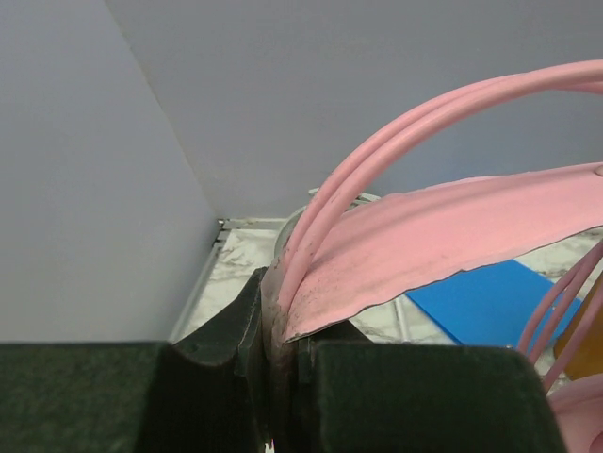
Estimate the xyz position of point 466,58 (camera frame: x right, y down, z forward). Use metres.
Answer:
(0.194, -0.206, 0.438)

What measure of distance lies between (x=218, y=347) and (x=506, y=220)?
71mm

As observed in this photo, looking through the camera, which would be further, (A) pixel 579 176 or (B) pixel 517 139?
(B) pixel 517 139

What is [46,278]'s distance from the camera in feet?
1.364

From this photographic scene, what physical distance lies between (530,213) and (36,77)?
0.496 meters

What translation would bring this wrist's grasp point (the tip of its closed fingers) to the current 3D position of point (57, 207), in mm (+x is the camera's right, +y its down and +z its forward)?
(-282, -47, 277)

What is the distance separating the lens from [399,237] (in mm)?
93

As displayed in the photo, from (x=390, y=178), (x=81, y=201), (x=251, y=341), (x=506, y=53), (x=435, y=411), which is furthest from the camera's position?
(x=390, y=178)

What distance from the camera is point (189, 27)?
489 mm

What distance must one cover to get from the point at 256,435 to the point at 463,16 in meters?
0.472

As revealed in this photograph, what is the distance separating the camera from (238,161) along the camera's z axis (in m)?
0.654

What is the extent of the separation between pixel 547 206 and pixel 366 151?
0.046m

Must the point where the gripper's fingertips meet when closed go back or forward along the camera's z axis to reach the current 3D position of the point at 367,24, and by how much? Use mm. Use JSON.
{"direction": "forward", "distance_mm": 285}

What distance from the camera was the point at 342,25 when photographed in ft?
1.450

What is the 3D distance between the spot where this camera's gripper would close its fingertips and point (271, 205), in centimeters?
57.8

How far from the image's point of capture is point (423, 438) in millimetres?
29

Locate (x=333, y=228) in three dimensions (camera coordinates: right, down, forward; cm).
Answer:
(0.8, -0.1, 10.5)

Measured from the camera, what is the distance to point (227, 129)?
60.4 centimetres

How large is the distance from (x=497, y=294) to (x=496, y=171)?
0.182 m

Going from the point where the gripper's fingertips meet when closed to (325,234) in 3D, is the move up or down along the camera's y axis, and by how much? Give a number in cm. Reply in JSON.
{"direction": "up", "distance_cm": 1.8}

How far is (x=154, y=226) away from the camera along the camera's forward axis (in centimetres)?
58.9

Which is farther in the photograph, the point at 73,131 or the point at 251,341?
the point at 73,131

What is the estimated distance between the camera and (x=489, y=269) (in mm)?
547

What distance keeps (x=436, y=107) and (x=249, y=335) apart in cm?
7.1

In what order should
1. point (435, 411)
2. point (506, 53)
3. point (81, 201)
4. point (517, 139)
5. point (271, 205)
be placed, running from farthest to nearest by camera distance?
point (271, 205) → point (517, 139) → point (81, 201) → point (506, 53) → point (435, 411)

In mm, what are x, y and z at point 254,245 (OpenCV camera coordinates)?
(-92, 27, 686)

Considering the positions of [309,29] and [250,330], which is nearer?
[250,330]
